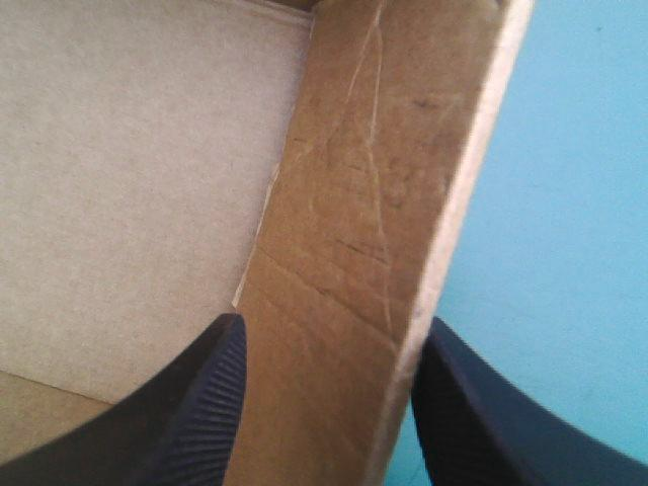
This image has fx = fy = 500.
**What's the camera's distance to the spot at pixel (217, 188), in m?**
About 0.204 metres.

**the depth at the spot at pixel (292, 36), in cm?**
About 20.0 centimetres.

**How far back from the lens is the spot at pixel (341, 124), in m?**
About 0.152 metres.

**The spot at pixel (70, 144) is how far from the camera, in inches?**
About 8.1 inches.

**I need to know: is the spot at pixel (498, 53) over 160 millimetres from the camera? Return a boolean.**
False

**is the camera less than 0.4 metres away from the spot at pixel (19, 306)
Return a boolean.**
True

